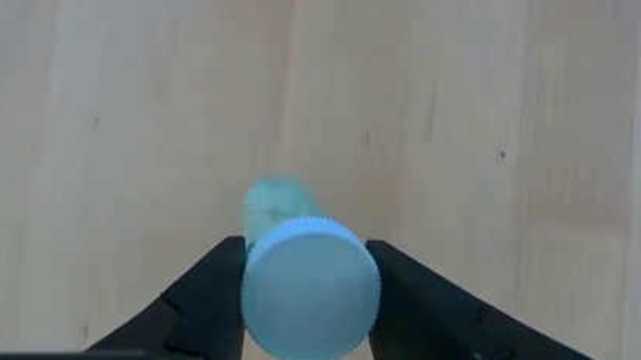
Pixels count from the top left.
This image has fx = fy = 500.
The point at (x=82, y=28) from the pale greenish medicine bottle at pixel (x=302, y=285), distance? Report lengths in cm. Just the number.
15.4
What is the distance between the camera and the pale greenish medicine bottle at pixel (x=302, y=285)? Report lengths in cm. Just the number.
8.8
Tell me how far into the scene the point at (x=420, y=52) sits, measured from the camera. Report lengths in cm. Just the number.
20.2
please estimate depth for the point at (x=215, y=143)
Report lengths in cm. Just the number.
19.0
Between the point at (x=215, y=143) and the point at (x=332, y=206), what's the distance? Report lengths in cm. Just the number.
5.2
